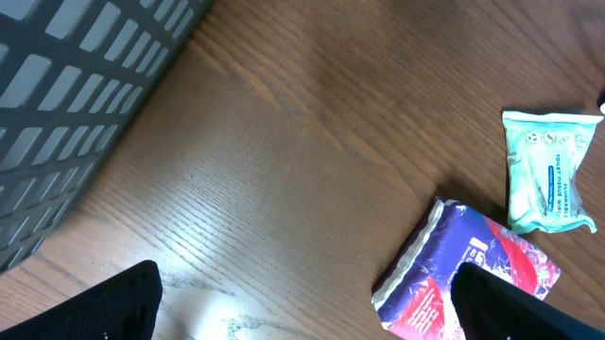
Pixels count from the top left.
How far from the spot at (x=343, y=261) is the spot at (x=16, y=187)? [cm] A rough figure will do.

26 centimeters

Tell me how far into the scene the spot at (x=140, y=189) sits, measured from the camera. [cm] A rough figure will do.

29 centimeters

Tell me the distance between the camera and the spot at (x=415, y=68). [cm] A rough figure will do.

30 centimeters

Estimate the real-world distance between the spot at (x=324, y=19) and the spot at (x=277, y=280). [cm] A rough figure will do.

26 centimeters

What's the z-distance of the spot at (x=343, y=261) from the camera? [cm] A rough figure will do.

32 centimeters

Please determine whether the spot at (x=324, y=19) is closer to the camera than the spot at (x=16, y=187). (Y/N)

N

